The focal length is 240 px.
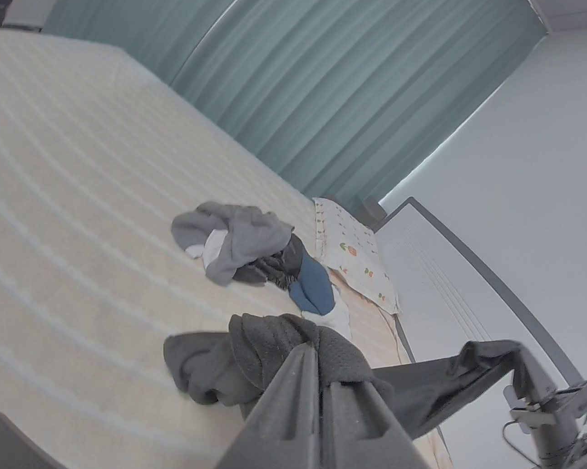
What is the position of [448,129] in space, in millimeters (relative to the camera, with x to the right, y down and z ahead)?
(1136, -778, 1419)

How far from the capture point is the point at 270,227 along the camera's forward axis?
0.538 m

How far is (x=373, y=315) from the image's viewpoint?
858 mm

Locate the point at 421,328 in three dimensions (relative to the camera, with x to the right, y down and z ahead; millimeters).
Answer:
(487, 371, 795)

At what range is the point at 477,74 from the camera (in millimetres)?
1181

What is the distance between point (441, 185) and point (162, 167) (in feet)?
4.567

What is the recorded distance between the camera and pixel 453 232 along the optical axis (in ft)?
3.120

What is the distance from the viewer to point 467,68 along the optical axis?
1175 millimetres

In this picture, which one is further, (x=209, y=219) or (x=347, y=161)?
(x=347, y=161)

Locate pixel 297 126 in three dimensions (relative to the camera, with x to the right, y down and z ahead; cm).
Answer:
(1.4, -72.2, 148.3)

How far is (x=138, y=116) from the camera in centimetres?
67.5

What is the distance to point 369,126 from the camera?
1463 mm

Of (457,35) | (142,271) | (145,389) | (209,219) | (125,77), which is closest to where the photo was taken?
(145,389)

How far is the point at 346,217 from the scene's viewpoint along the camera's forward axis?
1.278 m

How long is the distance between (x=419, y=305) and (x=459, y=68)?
1.644m

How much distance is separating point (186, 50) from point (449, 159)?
6.168ft

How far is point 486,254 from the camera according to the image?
2.442 ft

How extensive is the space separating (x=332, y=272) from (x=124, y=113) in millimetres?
912

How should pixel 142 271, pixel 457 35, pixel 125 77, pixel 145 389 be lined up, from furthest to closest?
pixel 457 35 > pixel 125 77 > pixel 142 271 > pixel 145 389

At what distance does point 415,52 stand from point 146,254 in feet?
5.960

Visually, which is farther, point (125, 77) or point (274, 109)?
point (274, 109)

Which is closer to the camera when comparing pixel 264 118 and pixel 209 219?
pixel 209 219

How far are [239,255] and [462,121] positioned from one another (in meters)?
1.860
